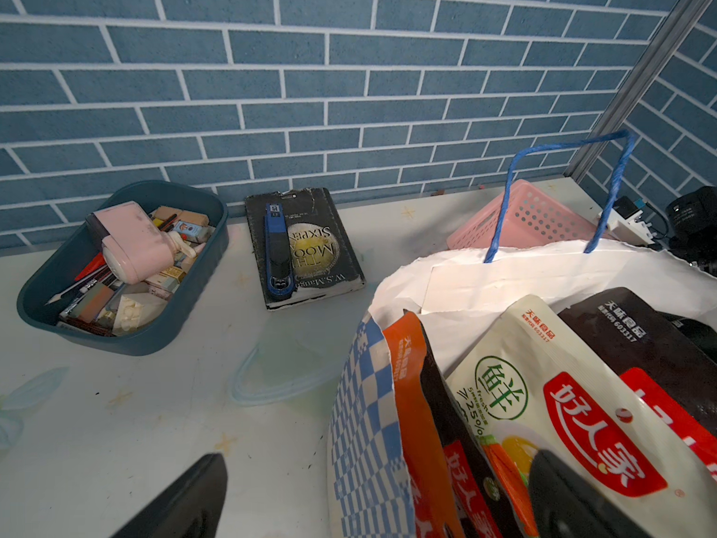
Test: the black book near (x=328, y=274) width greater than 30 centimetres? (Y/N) N
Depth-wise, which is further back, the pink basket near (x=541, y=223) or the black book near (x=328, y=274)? Of the two, the pink basket near (x=541, y=223) and the black book near (x=328, y=274), the farther is the pink basket.
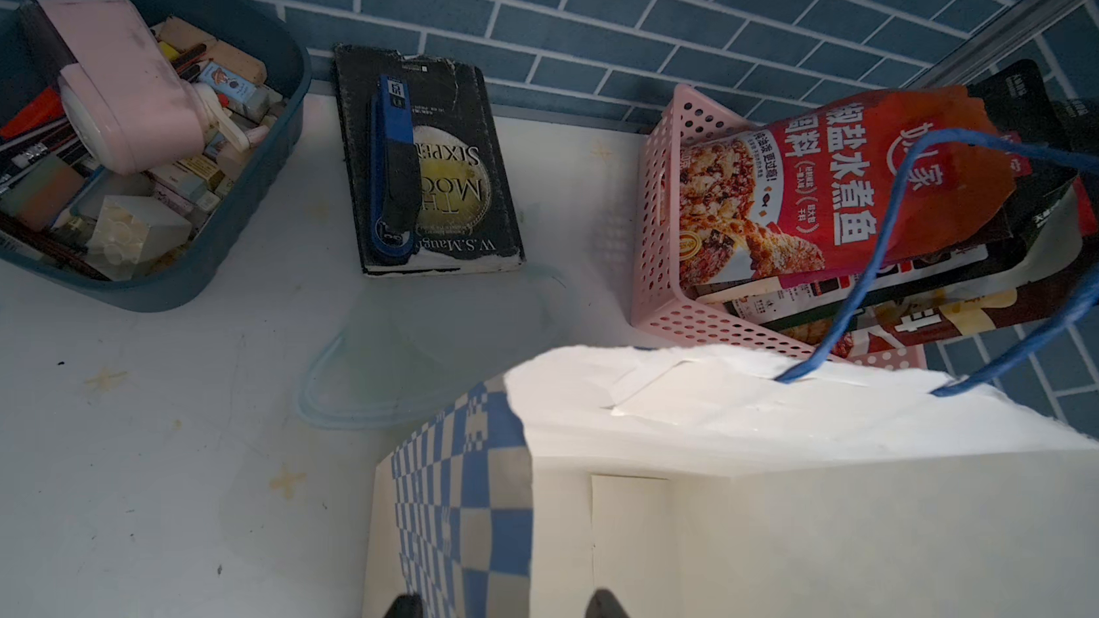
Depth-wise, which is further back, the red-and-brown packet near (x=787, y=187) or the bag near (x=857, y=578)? Of the two, the red-and-brown packet near (x=787, y=187) and the bag near (x=857, y=578), the farther is the red-and-brown packet.
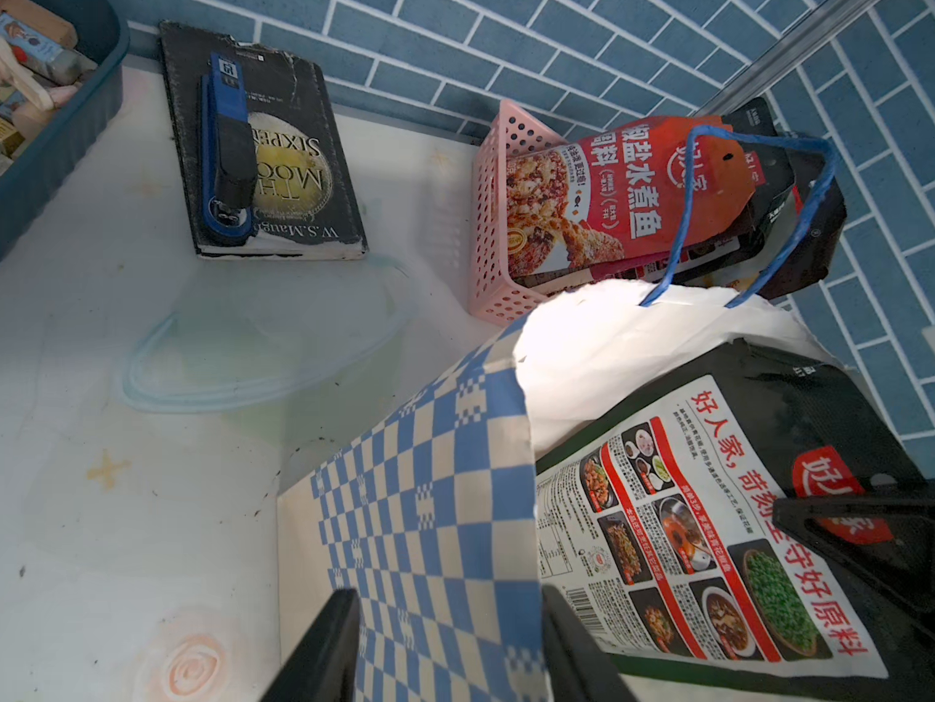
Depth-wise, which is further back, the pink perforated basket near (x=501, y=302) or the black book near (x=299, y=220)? Of the two, the pink perforated basket near (x=501, y=302) and the black book near (x=299, y=220), the farther is the pink perforated basket.
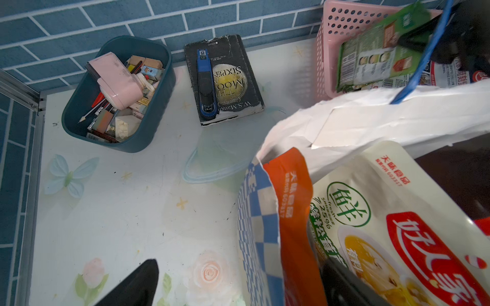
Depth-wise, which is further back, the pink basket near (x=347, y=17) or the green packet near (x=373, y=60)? Of the two, the pink basket near (x=347, y=17) and the green packet near (x=373, y=60), the farther is the pink basket.
